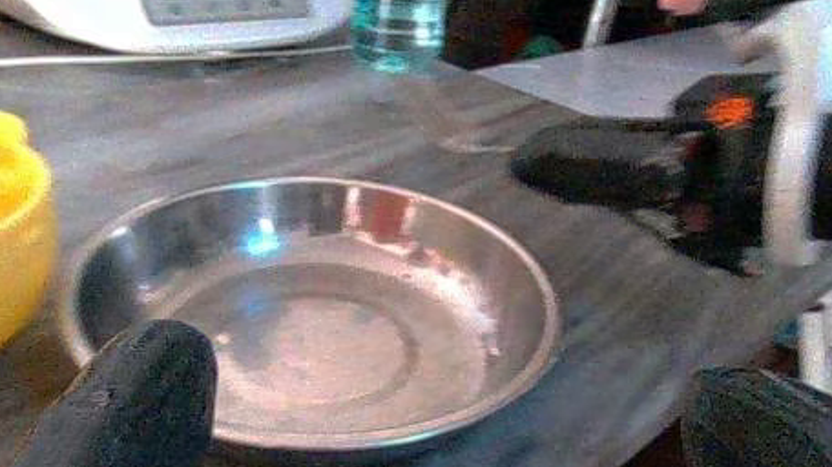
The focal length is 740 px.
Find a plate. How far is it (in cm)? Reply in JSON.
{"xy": [312, 311], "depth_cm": 27.9}
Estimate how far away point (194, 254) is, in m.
0.281
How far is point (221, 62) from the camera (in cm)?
54.9
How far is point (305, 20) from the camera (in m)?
0.555
